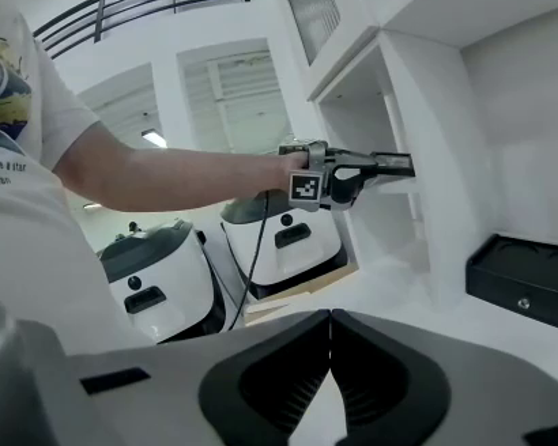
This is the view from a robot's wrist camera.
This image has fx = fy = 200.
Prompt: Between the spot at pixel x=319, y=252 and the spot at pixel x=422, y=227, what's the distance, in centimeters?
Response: 47.5

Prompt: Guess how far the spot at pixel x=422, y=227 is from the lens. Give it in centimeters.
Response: 52.5

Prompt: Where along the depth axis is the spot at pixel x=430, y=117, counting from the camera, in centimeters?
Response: 22.7

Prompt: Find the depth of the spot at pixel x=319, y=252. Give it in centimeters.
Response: 90.9

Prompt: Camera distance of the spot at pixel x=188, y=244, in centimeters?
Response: 85.5

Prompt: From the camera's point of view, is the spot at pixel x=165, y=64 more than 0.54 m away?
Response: yes

